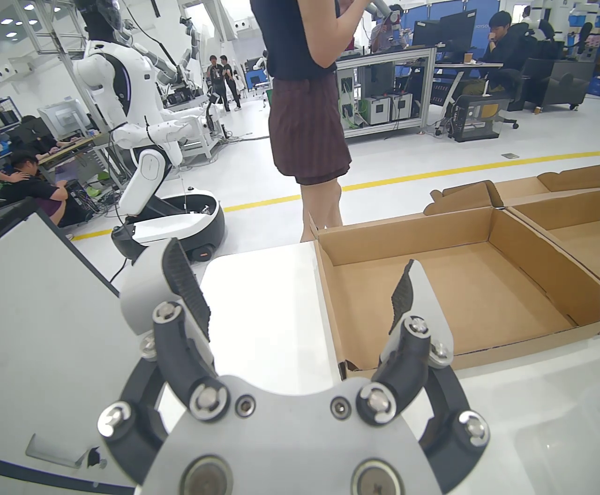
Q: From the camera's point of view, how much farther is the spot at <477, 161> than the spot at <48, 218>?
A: 1.6 m
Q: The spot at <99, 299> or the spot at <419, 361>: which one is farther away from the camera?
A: the spot at <99, 299>
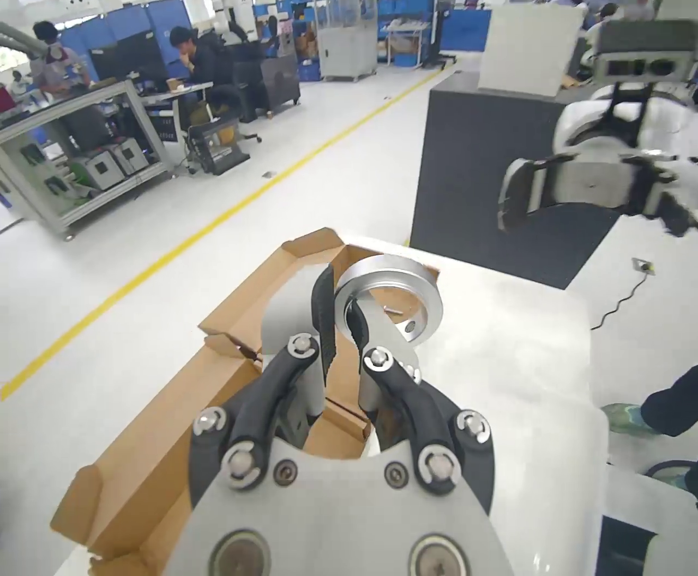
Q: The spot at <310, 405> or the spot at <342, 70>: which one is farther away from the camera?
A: the spot at <342, 70>
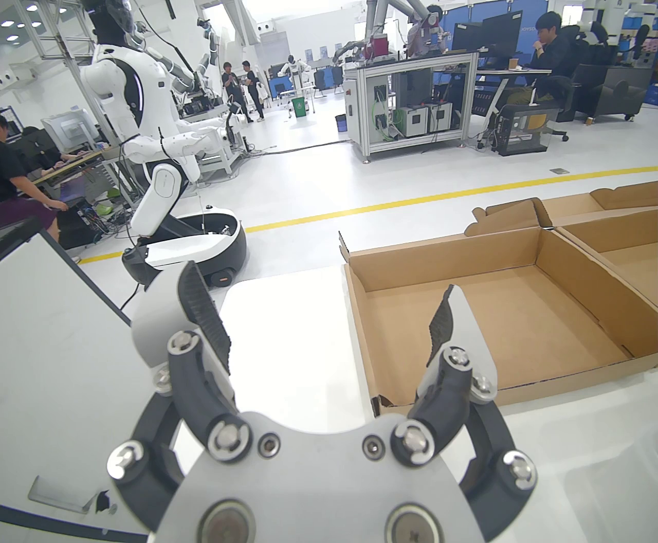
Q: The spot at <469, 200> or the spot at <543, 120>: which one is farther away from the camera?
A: the spot at <543, 120>
